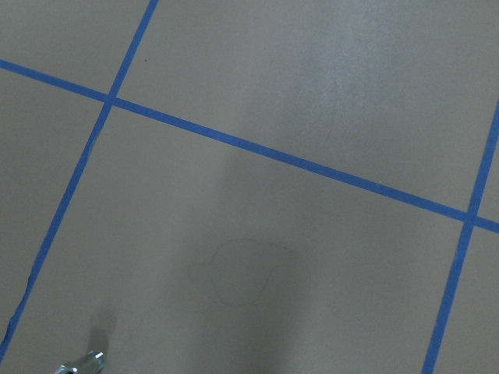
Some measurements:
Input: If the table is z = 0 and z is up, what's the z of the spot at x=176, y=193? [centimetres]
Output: Measured up from the table, the spot at x=176, y=193 is at 0.0 cm.
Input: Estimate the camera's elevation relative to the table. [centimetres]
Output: The camera is 37.3 cm above the table.
